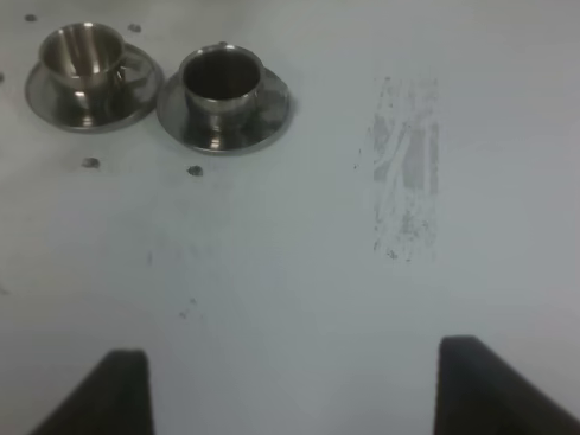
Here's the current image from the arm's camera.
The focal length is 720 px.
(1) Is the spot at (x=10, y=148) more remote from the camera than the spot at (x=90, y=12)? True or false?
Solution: false
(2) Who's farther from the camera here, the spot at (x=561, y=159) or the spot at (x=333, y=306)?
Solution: spot at (x=561, y=159)
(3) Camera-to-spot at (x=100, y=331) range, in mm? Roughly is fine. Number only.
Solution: 393
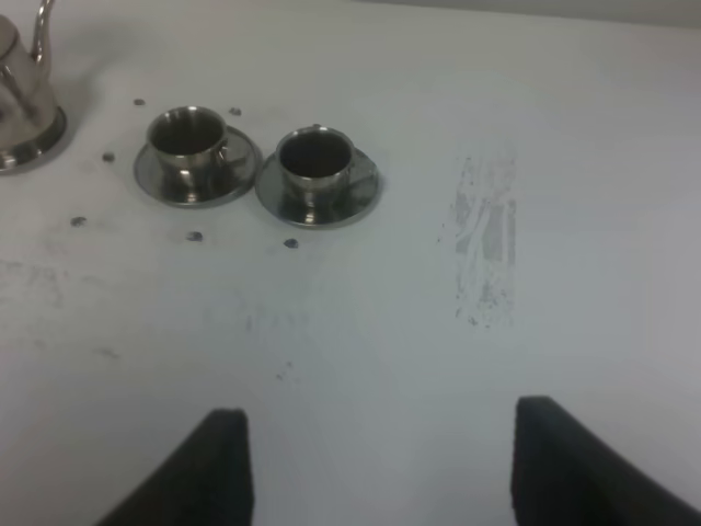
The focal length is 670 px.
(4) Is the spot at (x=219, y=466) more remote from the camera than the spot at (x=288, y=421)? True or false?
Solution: false
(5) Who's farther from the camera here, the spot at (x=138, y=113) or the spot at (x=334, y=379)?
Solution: spot at (x=138, y=113)
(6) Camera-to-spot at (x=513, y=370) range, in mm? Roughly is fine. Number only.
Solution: 406
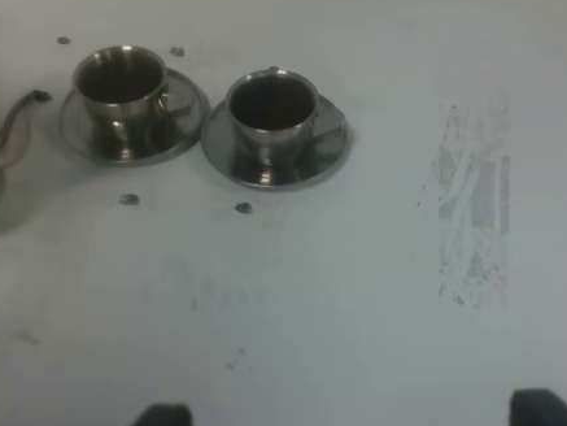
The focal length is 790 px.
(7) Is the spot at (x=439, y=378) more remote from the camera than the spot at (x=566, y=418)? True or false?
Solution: true
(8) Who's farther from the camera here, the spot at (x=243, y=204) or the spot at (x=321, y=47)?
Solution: spot at (x=321, y=47)
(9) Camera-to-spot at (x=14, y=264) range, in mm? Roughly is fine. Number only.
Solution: 450
